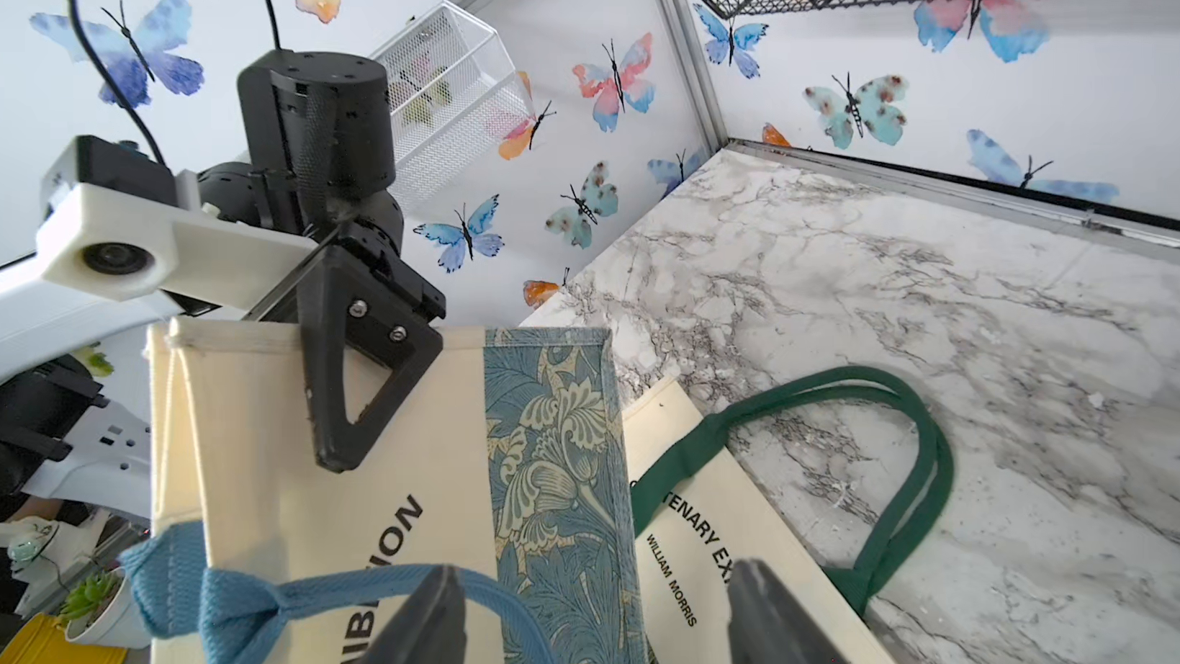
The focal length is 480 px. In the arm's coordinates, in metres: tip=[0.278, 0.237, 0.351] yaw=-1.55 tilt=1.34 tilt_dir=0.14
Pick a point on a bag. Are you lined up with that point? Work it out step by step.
Bag: pixel (487, 487)
Where the gripper would land if lowered vertically: below the image
Error right in the image ~ -0.093 m
Error up in the image ~ 0.089 m
Image right, in the arm's axes = (cos(yaw), sin(yaw)) = (cos(-1.55), sin(-1.55)) = (0.021, -1.000)
Image up, in the arm's axes = (-sin(yaw), cos(yaw)) = (1.000, 0.021)
Move = error right * image right + error up * image up = -0.093 * (0.021, -1.000) + 0.089 * (1.000, 0.021) = (0.087, 0.095) m
Goal = tip + move = (0.278, 0.237) + (0.087, 0.095) = (0.365, 0.332) m
Length of the move = sqrt(0.087**2 + 0.095**2) = 0.129 m
Lined up (within 0.02 m)? 0.129 >= 0.02, so no
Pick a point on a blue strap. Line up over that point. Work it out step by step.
Blue strap: pixel (222, 603)
Where the gripper would land if lowered vertically: below the image
Error right in the image ~ -0.128 m
Error up in the image ~ 0.020 m
Image right, in the arm's axes = (cos(yaw), sin(yaw)) = (cos(-1.55), sin(-1.55)) = (0.021, -1.000)
Image up, in the arm's axes = (-sin(yaw), cos(yaw)) = (1.000, 0.021)
Move = error right * image right + error up * image up = -0.128 * (0.021, -1.000) + 0.020 * (1.000, 0.021) = (0.017, 0.128) m
Goal = tip + move = (0.278, 0.237) + (0.017, 0.128) = (0.295, 0.365) m
Length of the move = sqrt(0.017**2 + 0.128**2) = 0.129 m
Lined up before moving (within 0.02 m)? 0.129 >= 0.02, so no
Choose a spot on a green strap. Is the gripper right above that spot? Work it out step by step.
Green strap: pixel (904, 523)
Where the gripper would land if lowered vertically: below the image
Error right in the image ~ 0.108 m
Error up in the image ~ 0.145 m
Image right, in the arm's axes = (cos(yaw), sin(yaw)) = (cos(-1.55), sin(-1.55)) = (0.021, -1.000)
Image up, in the arm's axes = (-sin(yaw), cos(yaw)) = (1.000, 0.021)
Move = error right * image right + error up * image up = 0.108 * (0.021, -1.000) + 0.145 * (1.000, 0.021) = (0.147, -0.105) m
Goal = tip + move = (0.278, 0.237) + (0.147, -0.105) = (0.425, 0.132) m
Length of the move = sqrt(0.147**2 + (-0.105)**2) = 0.181 m
Lined up (within 0.02 m)? 0.181 >= 0.02, so no
